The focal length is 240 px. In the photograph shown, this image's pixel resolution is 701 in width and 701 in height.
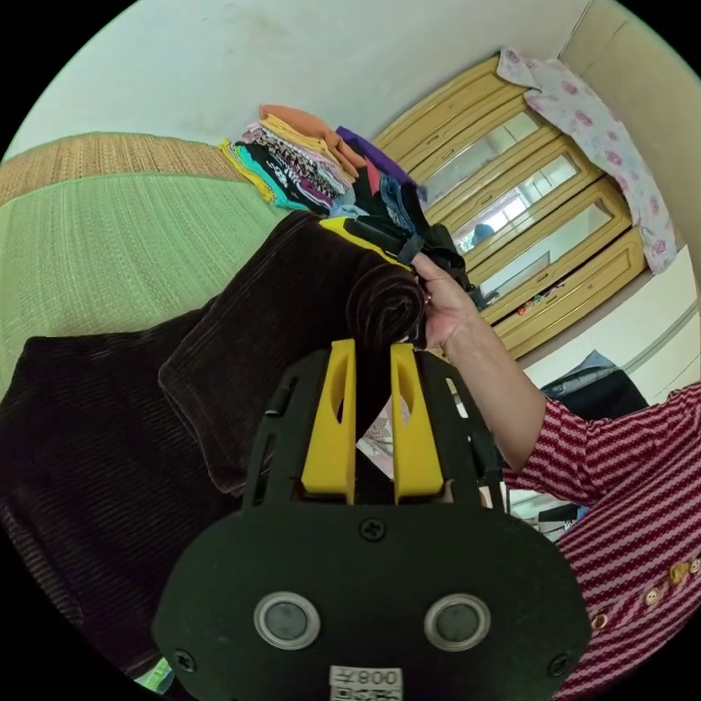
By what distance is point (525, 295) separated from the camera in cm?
118.5

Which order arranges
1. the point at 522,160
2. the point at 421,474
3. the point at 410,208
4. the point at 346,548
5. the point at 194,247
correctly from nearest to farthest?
the point at 346,548, the point at 421,474, the point at 194,247, the point at 410,208, the point at 522,160

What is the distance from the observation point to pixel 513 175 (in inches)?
37.84

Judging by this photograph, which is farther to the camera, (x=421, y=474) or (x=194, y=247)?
(x=194, y=247)

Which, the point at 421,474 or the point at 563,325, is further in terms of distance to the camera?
the point at 563,325

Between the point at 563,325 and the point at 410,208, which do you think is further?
the point at 563,325

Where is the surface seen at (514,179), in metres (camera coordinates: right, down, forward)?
(0.946, -1.032, 0.968)

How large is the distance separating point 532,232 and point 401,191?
3.792 ft

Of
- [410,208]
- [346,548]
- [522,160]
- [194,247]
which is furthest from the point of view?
[522,160]

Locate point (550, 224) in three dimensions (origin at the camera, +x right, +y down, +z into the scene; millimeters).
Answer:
(1207, -786, 998)

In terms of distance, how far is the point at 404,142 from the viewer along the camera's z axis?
108.6 cm

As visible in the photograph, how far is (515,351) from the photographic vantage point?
4.499 feet

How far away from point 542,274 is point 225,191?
5.278ft

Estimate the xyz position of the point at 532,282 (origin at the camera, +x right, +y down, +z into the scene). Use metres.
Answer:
(1.092, -0.418, 1.138)

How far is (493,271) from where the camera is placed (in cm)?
127.4

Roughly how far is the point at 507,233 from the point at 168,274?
1.614 metres

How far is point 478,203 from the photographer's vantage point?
112.7cm

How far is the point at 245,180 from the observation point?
24.91 inches

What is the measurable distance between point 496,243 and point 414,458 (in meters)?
1.589

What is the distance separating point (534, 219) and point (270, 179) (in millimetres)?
1453

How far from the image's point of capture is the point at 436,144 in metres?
1.025

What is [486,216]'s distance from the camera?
3.809ft

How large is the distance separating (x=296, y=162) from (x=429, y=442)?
2.748 feet
